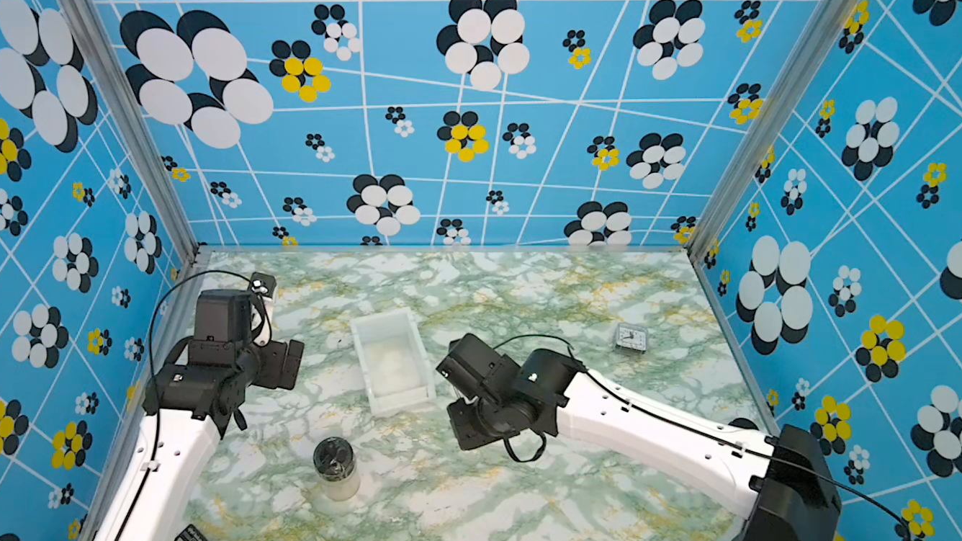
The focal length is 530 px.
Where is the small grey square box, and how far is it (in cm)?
(634, 338), 104.1 cm
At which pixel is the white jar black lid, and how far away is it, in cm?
(334, 459), 79.7 cm
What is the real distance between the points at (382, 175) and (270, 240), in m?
0.319
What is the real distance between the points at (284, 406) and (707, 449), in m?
0.714
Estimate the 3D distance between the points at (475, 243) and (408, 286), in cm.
22.0
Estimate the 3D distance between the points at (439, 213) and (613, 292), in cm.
41.8
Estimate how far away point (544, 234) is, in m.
1.248
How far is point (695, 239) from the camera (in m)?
1.215
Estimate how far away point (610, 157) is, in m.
1.083
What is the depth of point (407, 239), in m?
1.247
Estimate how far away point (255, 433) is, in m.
0.945
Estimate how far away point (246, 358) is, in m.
0.638
